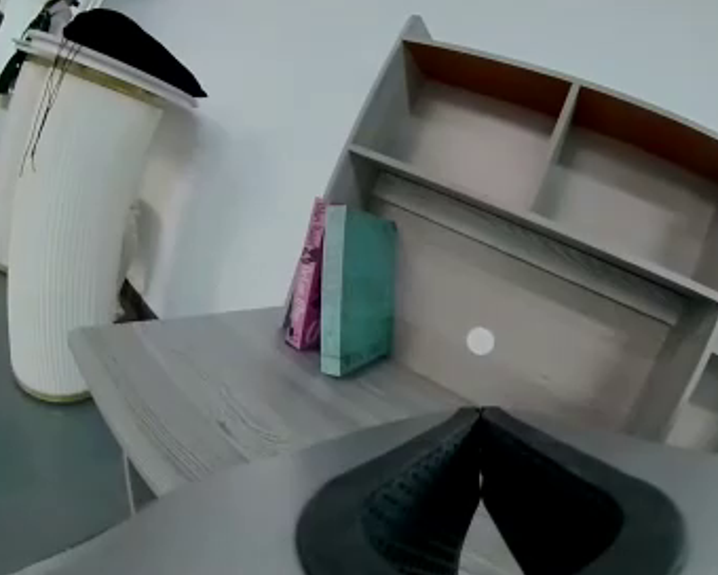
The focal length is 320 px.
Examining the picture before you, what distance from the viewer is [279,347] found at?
53.9cm

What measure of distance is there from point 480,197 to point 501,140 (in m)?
0.19

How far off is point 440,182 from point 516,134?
0.688ft

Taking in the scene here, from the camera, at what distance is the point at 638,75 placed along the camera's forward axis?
348 mm

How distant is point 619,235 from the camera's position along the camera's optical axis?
40.0 centimetres

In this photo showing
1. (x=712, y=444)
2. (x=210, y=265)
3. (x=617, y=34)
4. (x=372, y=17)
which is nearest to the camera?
(x=712, y=444)

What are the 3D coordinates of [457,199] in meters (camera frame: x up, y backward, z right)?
(0.152, -0.519, 0.163)

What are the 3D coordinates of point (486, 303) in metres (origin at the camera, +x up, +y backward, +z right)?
(-0.031, -0.528, 0.219)

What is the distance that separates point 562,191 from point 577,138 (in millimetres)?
104

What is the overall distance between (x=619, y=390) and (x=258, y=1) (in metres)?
1.47

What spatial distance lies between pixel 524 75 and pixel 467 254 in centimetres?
31.8

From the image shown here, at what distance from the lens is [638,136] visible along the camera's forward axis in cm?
33.4

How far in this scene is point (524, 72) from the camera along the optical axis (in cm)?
36.6

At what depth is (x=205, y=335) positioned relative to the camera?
0.49 metres

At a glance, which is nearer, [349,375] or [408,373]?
[349,375]

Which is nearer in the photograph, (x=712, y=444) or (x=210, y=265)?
(x=712, y=444)

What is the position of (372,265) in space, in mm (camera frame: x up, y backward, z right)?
(37, -551, 22)

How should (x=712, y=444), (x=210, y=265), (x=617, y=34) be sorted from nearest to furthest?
(x=712, y=444) → (x=617, y=34) → (x=210, y=265)

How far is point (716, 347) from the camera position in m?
0.24

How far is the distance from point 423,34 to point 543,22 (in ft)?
0.84

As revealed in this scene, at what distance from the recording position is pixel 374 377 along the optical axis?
547 millimetres

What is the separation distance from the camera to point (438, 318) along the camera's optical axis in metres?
0.58

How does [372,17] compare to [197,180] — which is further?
[197,180]
